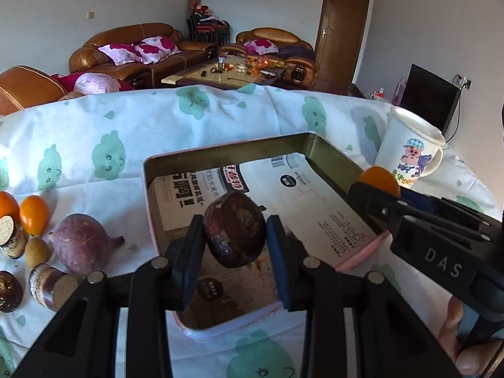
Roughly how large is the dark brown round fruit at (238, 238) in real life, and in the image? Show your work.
Real span: about 3.6 cm
Opposite edges: (221, 196), (249, 263)
Apparent span = sqrt((249 - 221)^2 + (263 - 196)^2) = 73 px
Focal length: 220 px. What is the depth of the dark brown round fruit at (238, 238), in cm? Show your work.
Distance = focal length * real span / apparent span = 220 * 3.6 / 73 = 10.8 cm
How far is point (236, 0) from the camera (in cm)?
335.3
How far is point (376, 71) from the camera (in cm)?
279.5
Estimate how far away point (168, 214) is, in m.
0.19
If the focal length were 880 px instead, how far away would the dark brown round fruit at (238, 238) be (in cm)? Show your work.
Distance = focal length * real span / apparent span = 880 * 3.6 / 73 = 43.4 cm
